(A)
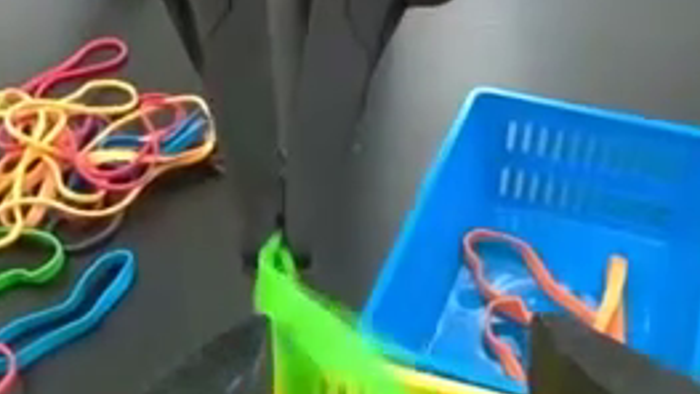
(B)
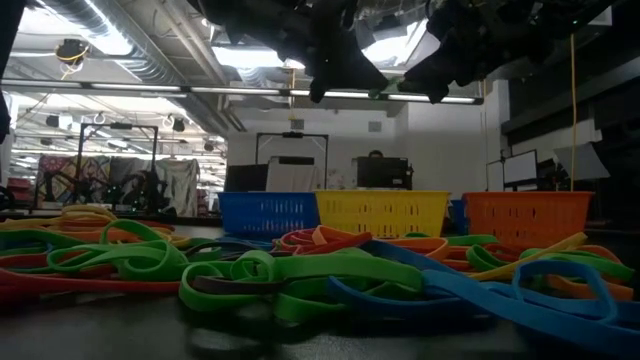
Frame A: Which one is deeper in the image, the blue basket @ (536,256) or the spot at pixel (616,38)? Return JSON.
{"estimate": "spot at pixel (616,38)"}
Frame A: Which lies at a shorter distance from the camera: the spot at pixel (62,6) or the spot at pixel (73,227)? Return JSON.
{"estimate": "spot at pixel (73,227)"}
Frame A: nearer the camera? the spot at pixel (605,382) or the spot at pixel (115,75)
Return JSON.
{"estimate": "spot at pixel (605,382)"}
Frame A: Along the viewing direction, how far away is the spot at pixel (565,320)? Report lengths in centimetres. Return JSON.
{"estimate_cm": 10.1}
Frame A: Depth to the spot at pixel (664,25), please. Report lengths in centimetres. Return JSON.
{"estimate_cm": 53.3}
